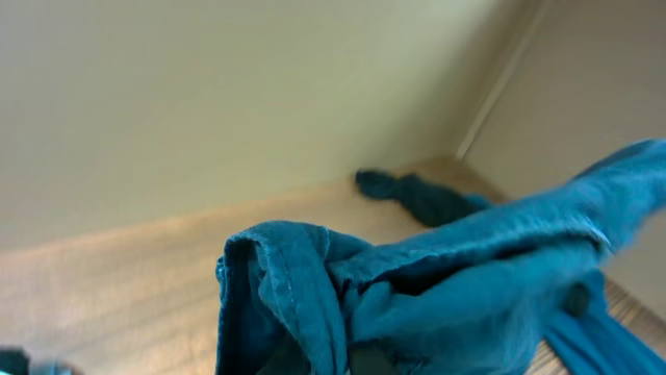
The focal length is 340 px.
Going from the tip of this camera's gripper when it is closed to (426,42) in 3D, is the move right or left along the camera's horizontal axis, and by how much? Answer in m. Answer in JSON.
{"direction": "right", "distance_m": 0.213}

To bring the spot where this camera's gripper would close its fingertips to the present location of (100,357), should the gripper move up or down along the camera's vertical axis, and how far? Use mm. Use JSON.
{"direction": "down", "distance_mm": 229}

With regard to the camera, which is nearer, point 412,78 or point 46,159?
point 46,159

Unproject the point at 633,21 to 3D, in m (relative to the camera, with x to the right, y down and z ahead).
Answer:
(0.640, -0.357, 0.716)

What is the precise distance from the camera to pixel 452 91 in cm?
94.1

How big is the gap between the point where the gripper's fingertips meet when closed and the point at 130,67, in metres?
0.565

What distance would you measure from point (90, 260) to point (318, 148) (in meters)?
0.529

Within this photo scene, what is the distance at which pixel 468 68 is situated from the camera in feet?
2.974

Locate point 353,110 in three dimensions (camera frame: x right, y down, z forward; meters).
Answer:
(0.046, -0.185, 0.807)

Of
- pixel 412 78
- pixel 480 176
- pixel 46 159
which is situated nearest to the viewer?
pixel 46 159

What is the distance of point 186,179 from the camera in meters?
0.704

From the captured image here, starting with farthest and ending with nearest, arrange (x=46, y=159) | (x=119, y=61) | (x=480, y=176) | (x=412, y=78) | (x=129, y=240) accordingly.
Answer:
(x=480, y=176)
(x=412, y=78)
(x=129, y=240)
(x=46, y=159)
(x=119, y=61)

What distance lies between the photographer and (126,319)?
569mm

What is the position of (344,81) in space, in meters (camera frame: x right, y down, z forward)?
(0.024, -0.232, 0.737)

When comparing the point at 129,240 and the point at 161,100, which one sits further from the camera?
the point at 129,240

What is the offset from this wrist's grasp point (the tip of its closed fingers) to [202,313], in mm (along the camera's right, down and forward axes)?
(-234, 189, 505)

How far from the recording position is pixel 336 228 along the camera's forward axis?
0.813 metres

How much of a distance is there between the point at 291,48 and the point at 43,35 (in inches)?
14.20

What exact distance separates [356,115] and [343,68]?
13.8 cm

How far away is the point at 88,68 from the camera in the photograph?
488 millimetres

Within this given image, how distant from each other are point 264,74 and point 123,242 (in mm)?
444

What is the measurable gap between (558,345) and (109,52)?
0.936 metres

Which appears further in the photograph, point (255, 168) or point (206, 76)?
point (255, 168)

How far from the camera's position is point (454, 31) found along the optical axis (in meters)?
0.793

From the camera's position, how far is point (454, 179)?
1.062 m

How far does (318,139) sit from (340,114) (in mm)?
79

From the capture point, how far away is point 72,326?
54.6 centimetres
